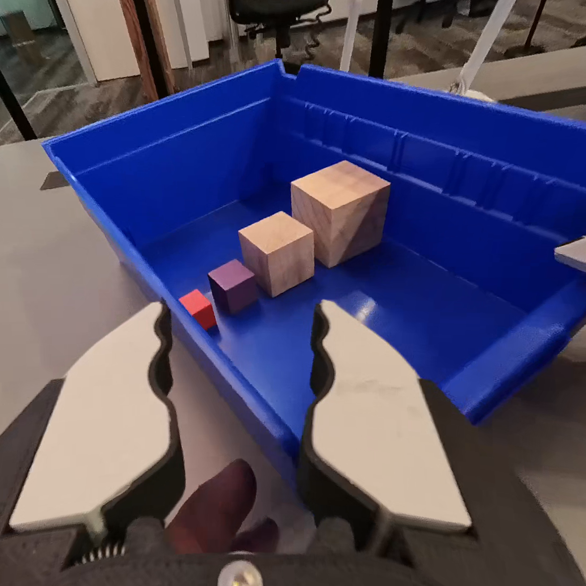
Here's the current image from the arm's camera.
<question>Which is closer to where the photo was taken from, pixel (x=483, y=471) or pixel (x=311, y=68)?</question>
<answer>Pixel (x=483, y=471).</answer>
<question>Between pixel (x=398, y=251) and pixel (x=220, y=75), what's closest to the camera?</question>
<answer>Pixel (x=398, y=251).</answer>
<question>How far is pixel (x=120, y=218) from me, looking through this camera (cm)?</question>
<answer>About 29.3 centimetres.</answer>
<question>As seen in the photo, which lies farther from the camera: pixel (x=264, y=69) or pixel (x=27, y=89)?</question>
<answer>Pixel (x=27, y=89).</answer>
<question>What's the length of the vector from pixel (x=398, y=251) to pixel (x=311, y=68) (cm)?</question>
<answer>About 15.6 centimetres.</answer>
